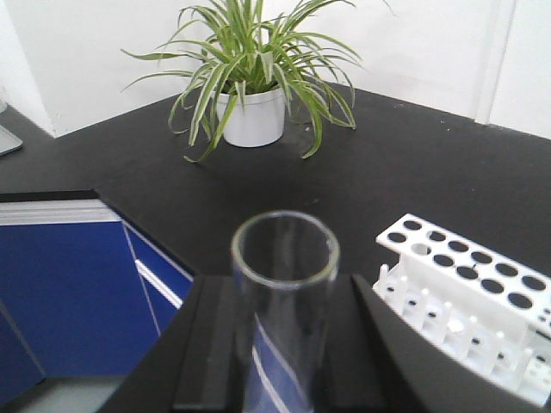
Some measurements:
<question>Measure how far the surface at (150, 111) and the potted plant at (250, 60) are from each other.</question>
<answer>427 mm.</answer>
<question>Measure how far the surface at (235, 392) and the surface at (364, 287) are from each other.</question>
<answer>41 mm.</answer>
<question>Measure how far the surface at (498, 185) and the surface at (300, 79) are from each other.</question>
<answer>414 mm.</answer>
